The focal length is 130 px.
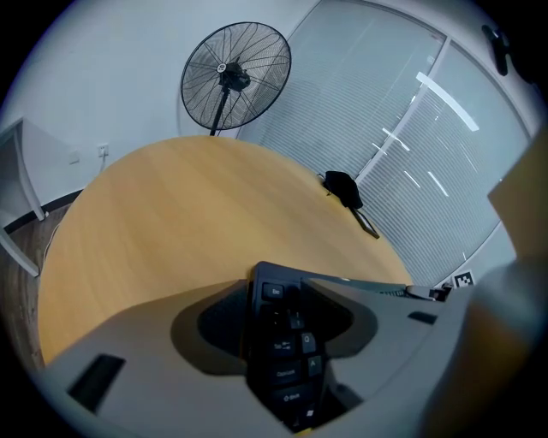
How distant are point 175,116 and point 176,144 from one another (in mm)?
916

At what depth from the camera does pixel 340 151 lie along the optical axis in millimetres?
704

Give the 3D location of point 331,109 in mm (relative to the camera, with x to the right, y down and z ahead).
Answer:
(358, -690, 633)

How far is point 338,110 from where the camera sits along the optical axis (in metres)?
0.616

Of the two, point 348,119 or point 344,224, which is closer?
point 344,224

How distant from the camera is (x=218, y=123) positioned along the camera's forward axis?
71.3 cm

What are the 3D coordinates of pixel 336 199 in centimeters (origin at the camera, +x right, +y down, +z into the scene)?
(24.8, -7.8, 49.4)

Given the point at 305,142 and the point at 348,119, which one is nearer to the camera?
the point at 348,119

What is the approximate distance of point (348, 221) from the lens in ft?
1.226

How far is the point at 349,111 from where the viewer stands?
585 millimetres

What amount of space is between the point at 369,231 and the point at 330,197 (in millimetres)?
198

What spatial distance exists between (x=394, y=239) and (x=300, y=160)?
83.9cm

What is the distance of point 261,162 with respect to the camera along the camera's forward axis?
1.210 feet

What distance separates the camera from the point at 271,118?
2.761ft

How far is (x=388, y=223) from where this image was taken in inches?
26.51

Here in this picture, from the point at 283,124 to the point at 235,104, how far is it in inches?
14.21

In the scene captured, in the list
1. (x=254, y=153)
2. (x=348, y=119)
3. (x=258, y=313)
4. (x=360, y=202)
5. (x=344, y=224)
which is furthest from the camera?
(x=348, y=119)
